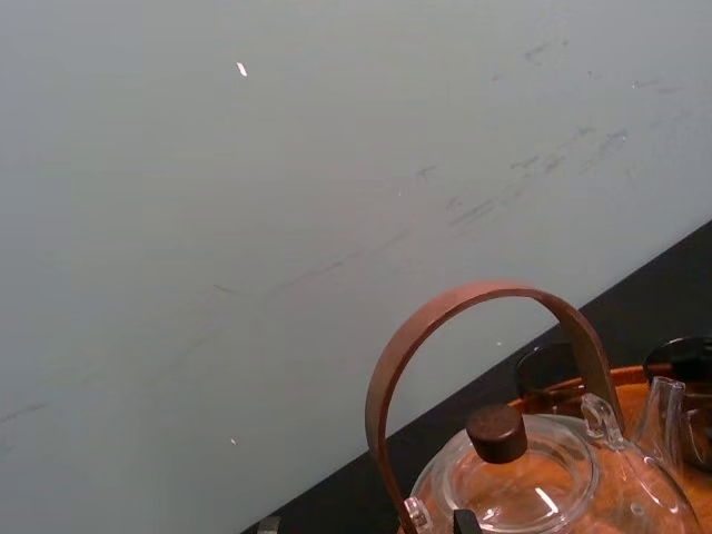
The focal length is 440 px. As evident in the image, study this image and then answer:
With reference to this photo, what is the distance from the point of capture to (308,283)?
0.412 m

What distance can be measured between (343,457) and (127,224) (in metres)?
0.311

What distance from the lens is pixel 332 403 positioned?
1.464 ft

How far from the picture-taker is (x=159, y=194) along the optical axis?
36.1 centimetres

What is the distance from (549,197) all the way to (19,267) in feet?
1.623

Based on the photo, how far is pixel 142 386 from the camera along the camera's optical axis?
389 mm

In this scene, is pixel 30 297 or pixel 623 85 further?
pixel 623 85

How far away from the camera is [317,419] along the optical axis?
446 mm

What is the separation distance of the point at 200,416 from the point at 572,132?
47.1 cm

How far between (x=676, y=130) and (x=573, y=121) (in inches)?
5.97

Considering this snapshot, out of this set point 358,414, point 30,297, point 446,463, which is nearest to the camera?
point 446,463

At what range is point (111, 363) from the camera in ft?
1.241

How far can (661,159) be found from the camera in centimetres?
50.9

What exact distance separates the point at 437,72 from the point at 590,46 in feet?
0.575

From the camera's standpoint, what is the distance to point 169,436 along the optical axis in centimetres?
40.6

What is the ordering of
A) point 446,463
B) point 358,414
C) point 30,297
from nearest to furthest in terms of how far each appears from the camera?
point 446,463
point 30,297
point 358,414

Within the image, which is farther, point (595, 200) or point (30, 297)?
point (595, 200)

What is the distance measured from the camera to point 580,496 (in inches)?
7.27

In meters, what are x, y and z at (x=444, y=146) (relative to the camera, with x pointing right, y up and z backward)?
(0.081, 0.116, -0.424)

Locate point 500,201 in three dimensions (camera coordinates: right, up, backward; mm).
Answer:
(145, 67, -455)

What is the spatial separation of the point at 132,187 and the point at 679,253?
0.592 metres

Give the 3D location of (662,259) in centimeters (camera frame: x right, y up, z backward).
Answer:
(36.2, 0.9, -52.3)
